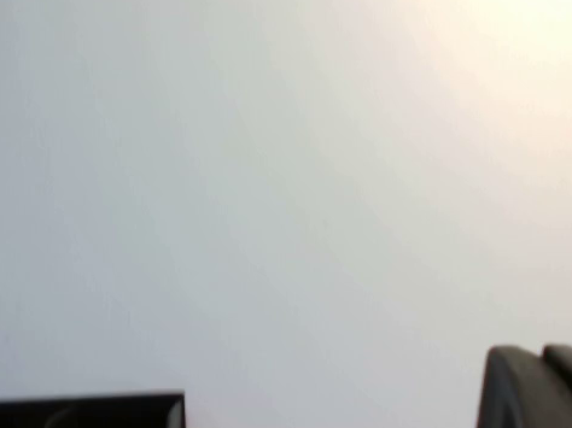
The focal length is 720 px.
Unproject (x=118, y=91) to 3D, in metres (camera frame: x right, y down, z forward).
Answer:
(-0.140, -0.104, 0.601)

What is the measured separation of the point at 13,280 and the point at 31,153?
10.6cm

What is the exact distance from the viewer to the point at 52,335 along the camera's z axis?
58.7cm

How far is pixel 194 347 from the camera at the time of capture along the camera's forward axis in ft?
1.95

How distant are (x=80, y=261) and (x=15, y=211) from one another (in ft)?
0.22

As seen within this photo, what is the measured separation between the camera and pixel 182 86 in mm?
606

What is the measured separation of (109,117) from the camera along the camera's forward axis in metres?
0.60

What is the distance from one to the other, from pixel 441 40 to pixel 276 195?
7.56 inches

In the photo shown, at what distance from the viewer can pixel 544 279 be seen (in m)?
0.62

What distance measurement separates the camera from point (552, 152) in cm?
62.3

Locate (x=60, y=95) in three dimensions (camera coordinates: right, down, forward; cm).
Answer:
(-18.8, -9.9, 59.8)

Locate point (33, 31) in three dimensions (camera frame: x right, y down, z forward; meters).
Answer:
(-0.213, -0.154, 0.600)

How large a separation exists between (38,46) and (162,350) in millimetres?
275

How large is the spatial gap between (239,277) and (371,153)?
0.15m

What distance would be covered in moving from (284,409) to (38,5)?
1.297 feet

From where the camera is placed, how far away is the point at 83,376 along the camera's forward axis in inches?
23.12

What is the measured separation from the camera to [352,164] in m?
0.61

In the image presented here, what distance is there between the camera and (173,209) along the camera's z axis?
0.60 meters
